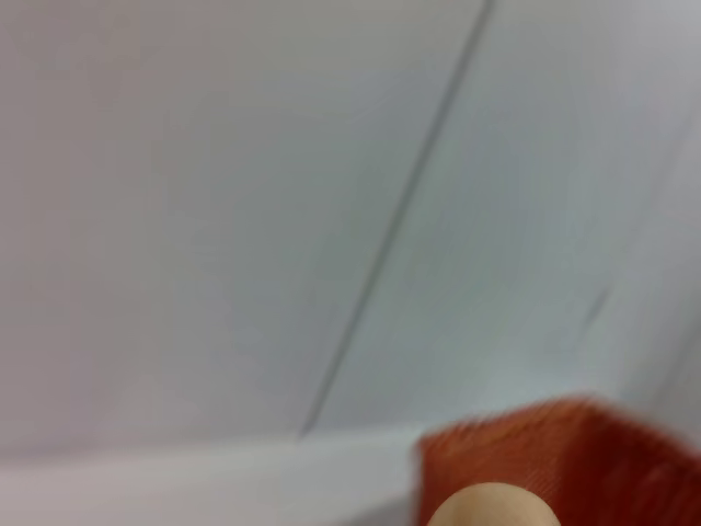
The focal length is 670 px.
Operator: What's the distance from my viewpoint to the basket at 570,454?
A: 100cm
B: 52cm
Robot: B
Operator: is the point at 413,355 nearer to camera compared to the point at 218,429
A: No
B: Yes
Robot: A
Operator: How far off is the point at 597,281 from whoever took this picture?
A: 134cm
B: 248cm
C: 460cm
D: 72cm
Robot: D
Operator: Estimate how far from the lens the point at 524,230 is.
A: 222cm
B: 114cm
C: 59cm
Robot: C
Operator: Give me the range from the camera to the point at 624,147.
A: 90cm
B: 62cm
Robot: B
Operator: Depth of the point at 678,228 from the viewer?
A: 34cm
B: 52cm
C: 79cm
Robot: C
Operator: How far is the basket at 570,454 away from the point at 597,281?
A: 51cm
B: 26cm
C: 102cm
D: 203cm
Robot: B
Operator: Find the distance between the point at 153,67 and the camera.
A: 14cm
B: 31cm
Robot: B
